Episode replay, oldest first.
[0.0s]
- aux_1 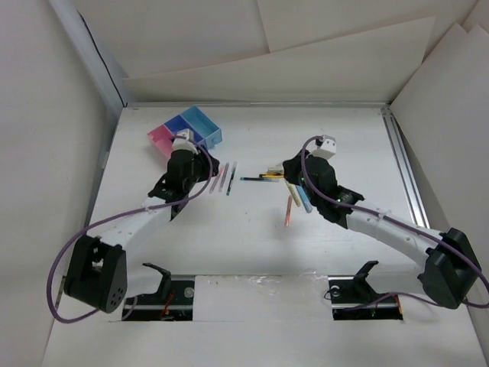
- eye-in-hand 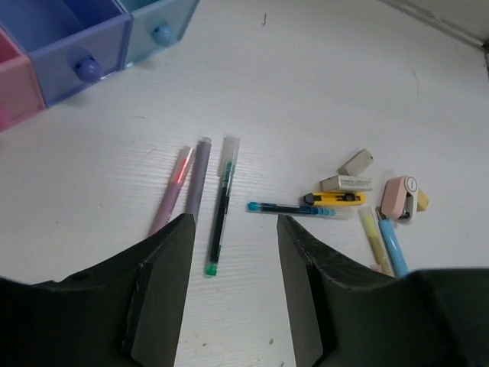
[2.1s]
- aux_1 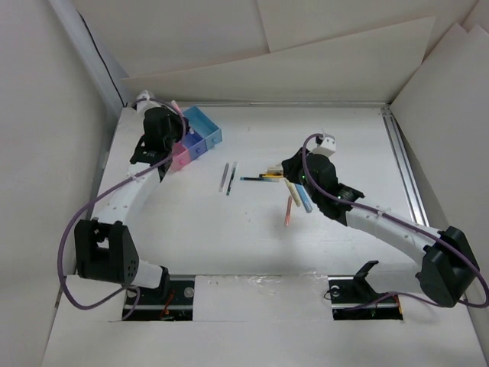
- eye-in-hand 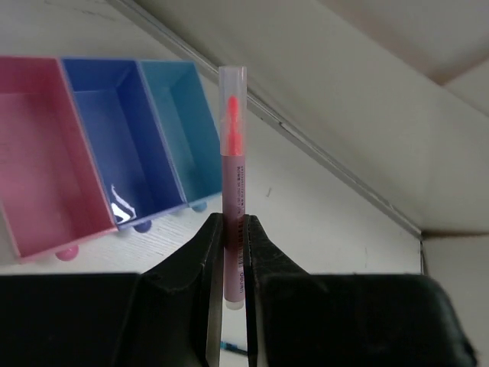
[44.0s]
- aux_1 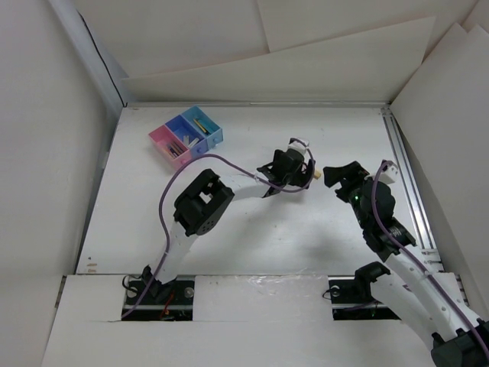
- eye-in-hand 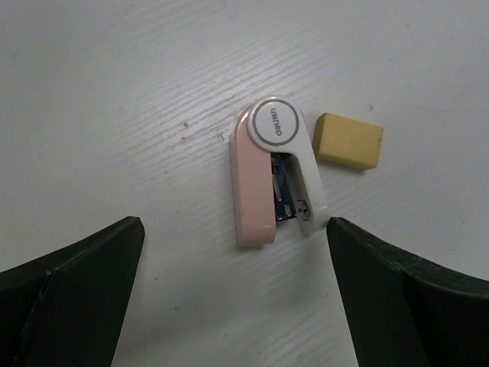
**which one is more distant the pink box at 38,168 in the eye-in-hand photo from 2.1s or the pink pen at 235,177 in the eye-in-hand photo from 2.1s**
The pink box

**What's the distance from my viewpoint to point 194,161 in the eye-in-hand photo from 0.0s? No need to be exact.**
Roughly 294 millimetres

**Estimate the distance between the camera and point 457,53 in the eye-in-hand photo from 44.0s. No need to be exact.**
Roughly 191 millimetres

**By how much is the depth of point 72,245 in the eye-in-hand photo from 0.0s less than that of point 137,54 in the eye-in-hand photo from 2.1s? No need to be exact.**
162 millimetres

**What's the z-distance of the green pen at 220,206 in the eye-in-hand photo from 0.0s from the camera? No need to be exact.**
Roughly 294 millimetres

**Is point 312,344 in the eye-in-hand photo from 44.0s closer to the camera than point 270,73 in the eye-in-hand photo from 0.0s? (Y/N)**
Y

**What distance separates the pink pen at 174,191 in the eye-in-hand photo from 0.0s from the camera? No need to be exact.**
Roughly 275 millimetres

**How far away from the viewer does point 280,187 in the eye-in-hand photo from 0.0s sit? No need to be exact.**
Roughly 336 millimetres

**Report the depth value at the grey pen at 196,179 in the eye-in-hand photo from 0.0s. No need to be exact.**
Roughly 288 millimetres

